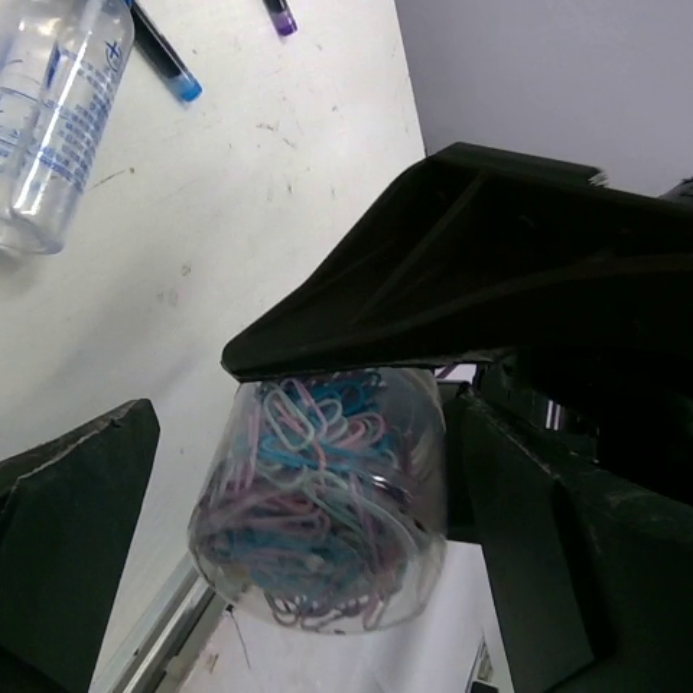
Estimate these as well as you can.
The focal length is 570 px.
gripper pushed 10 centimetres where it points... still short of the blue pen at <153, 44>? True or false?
True
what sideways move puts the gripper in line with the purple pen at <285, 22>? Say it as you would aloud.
Two centimetres to the left
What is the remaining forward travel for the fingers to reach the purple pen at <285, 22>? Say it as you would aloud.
Twenty-five centimetres
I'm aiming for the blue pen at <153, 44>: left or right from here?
Left
